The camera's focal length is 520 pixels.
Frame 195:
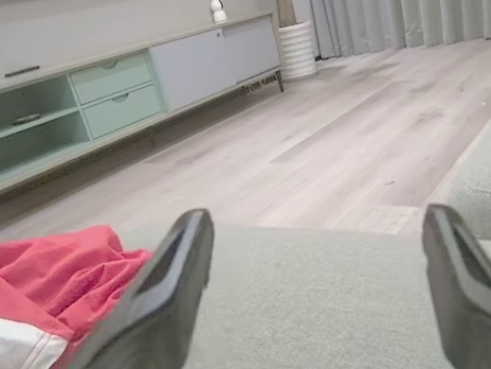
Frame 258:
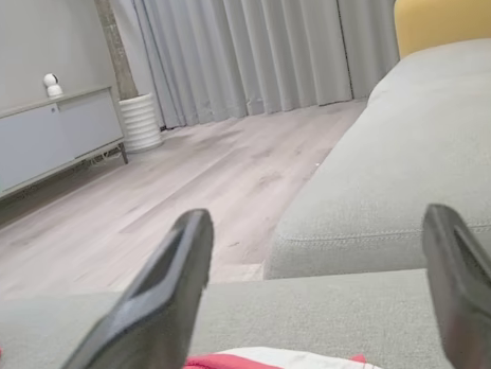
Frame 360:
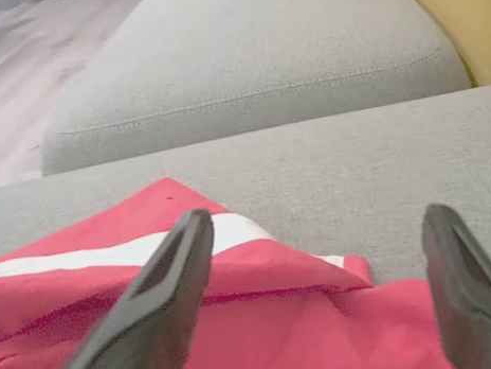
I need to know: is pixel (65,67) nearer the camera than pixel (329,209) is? no
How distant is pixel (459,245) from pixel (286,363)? 13 cm
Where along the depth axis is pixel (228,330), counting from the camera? 21 cm
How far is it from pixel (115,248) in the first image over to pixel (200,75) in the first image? 237 cm
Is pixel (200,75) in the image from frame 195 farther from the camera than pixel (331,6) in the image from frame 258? no
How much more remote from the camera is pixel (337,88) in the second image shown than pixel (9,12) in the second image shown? 73 cm
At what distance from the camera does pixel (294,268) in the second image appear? 72 cm
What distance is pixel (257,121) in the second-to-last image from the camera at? 383 cm
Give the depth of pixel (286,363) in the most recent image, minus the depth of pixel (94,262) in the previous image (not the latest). -163 cm
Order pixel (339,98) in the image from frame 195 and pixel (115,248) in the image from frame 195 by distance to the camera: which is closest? pixel (115,248) in the image from frame 195
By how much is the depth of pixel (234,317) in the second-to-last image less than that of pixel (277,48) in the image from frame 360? 21 cm
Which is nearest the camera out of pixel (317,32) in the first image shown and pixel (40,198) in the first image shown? pixel (40,198) in the first image shown
